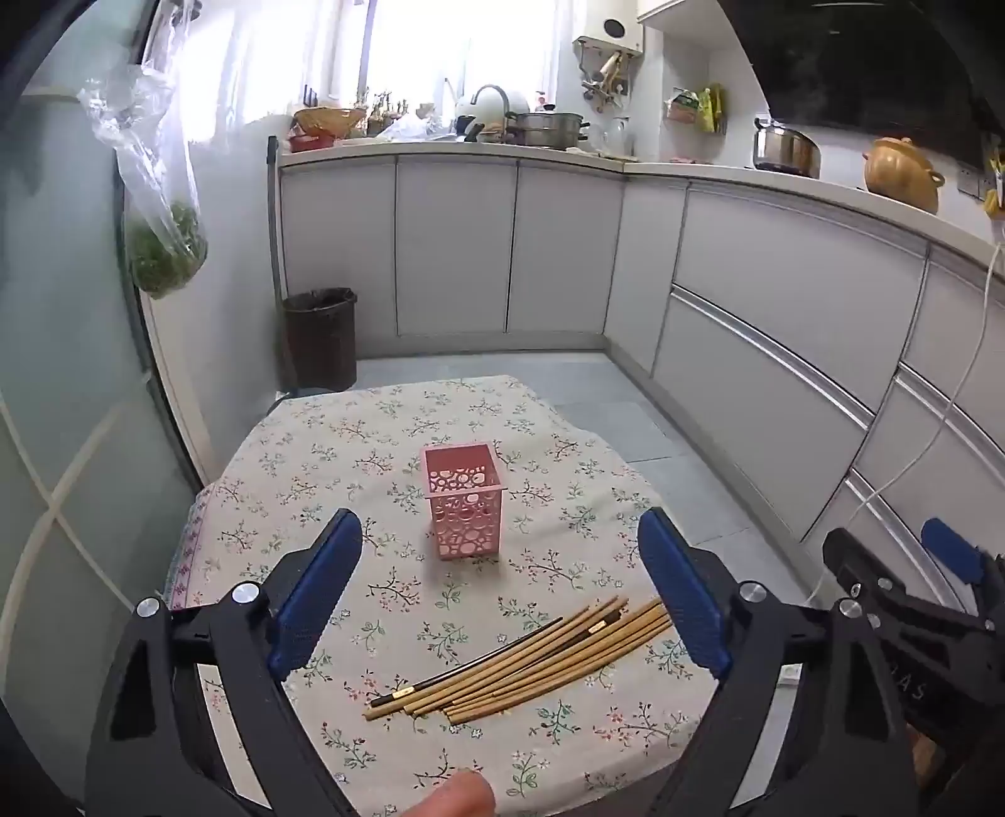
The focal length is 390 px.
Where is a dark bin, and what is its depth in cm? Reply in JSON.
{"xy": [319, 318], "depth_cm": 100.6}
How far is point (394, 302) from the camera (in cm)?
129.9
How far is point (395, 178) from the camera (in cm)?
106.0
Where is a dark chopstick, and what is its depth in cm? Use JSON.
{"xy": [424, 685], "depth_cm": 27.2}
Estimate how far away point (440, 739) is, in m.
0.229
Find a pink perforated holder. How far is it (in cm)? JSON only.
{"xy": [472, 523], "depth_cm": 37.8}
